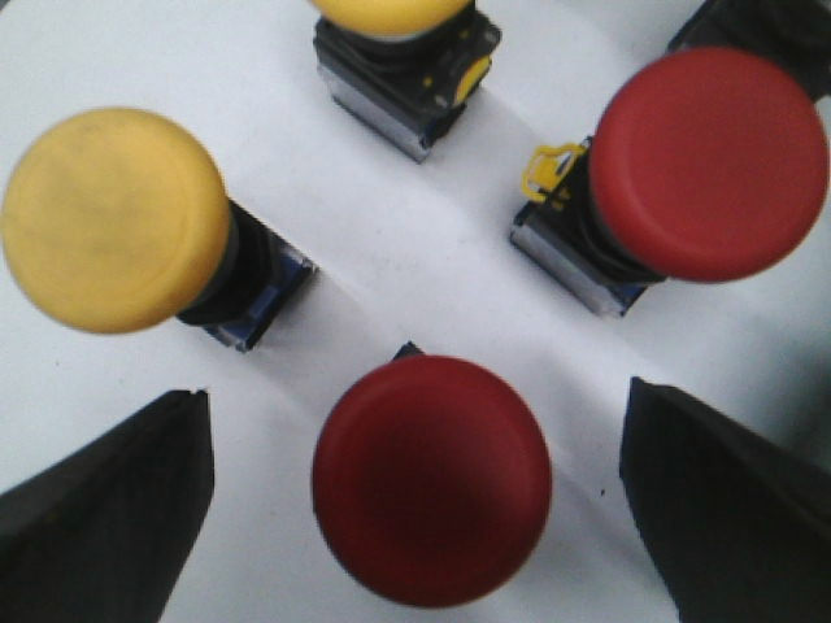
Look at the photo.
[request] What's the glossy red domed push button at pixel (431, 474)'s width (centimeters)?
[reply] 3.7 cm.
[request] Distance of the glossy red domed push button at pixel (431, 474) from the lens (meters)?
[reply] 0.100 m.
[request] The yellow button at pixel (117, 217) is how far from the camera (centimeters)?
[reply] 10.6 cm.
